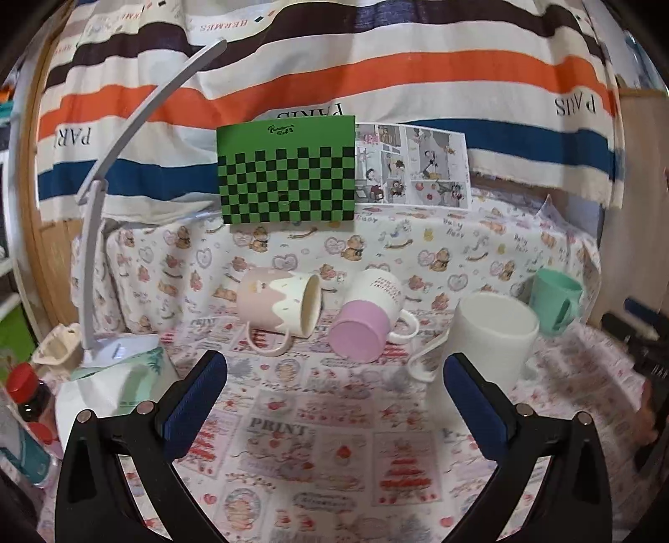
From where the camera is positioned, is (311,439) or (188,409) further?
(311,439)

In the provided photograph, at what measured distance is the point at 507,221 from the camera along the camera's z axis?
1.170 ft

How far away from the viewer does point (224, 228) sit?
0.338 metres

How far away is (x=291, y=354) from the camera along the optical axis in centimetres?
29.7

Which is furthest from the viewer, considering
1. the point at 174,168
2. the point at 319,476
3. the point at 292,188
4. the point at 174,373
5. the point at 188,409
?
the point at 174,168

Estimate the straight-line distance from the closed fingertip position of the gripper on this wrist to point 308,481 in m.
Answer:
0.123

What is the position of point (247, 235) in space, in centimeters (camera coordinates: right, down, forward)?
(-12.0, -6.1, 34.4)

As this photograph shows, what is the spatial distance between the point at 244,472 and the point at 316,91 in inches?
19.82

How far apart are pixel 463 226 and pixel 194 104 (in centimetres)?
44.8

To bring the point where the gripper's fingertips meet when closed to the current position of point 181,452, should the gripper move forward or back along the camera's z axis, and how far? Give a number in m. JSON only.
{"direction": "back", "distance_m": 0.072}

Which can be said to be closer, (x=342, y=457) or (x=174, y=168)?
(x=342, y=457)

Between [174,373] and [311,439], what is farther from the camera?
[174,373]

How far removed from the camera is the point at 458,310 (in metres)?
0.179

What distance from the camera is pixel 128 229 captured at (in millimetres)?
343

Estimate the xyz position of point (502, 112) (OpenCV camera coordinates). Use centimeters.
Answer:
(29.5, -29.0, 30.3)

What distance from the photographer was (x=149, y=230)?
341 millimetres

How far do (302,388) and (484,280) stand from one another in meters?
0.321

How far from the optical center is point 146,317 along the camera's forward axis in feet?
1.287

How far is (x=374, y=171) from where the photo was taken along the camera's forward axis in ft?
1.319

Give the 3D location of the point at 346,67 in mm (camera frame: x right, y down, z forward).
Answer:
(24, -374, 341)

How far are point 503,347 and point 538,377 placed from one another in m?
0.176

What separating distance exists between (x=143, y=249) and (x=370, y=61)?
1.691ft

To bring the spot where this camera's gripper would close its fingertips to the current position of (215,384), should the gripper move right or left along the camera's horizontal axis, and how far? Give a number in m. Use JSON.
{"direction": "left", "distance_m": 0.048}

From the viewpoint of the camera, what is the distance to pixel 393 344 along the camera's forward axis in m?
0.314

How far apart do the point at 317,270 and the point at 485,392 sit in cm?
30.9

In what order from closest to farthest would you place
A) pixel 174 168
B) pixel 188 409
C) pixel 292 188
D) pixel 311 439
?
pixel 188 409 < pixel 311 439 < pixel 292 188 < pixel 174 168

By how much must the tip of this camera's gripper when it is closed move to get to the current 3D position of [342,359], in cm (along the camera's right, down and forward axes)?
(1.1, 5.9, 16.0)
